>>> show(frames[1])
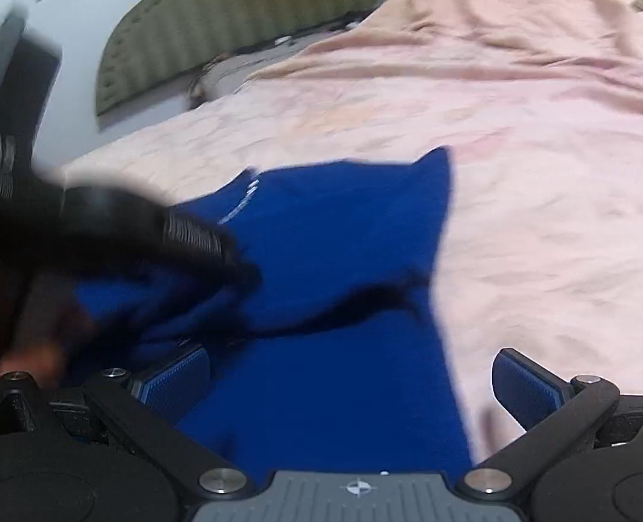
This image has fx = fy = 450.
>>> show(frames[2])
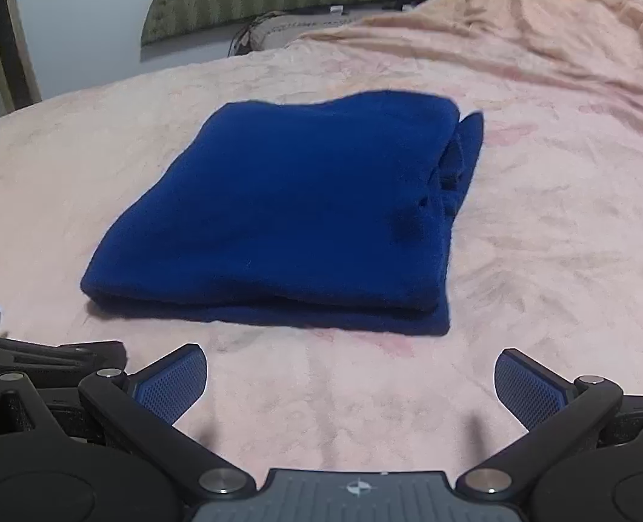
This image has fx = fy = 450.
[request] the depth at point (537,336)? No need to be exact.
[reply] 194 millimetres
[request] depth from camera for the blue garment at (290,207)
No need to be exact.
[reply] 275 millimetres
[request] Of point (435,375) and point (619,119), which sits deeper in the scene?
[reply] point (619,119)
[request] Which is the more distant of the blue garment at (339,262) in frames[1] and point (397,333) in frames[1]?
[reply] the blue garment at (339,262) in frames[1]
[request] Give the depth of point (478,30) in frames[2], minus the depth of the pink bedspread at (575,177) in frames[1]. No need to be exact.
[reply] 353 millimetres
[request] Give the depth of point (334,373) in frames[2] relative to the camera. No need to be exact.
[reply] 199 millimetres
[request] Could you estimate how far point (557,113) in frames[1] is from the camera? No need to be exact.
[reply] 338 millimetres
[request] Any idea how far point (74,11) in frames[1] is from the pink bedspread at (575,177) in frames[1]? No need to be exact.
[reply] 1609 millimetres
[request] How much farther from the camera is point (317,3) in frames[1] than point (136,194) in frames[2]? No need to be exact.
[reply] 1069 millimetres
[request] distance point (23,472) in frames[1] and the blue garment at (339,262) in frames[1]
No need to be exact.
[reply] 215 millimetres
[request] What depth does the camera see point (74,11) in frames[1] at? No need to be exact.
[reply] 1211 millimetres
